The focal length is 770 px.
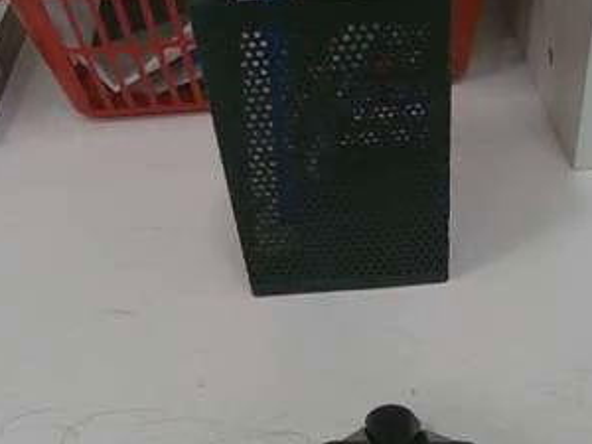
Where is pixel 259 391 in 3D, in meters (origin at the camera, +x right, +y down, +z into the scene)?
(-0.012, 0.055, 0.246)

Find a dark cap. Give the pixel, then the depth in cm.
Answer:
(391, 437), 20.3 cm

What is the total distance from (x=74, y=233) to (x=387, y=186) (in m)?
0.145

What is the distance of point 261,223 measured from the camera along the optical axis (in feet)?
0.845

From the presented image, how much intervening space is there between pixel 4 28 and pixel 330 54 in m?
0.292

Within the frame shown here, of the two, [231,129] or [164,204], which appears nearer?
[231,129]

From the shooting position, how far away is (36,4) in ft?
1.122

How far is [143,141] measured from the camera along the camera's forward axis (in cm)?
37.3

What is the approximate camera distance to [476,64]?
390mm

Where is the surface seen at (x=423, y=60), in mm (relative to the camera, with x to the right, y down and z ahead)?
(36, -45, 217)

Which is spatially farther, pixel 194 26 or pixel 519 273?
pixel 519 273

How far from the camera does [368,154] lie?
0.238m

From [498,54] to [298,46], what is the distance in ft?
0.690

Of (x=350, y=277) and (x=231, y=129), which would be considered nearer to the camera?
(x=231, y=129)

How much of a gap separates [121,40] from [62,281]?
116 mm

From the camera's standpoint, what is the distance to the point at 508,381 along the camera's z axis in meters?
0.236

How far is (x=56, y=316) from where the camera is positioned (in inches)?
11.31

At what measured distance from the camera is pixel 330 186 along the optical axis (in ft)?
0.810

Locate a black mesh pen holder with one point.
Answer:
[330, 139]
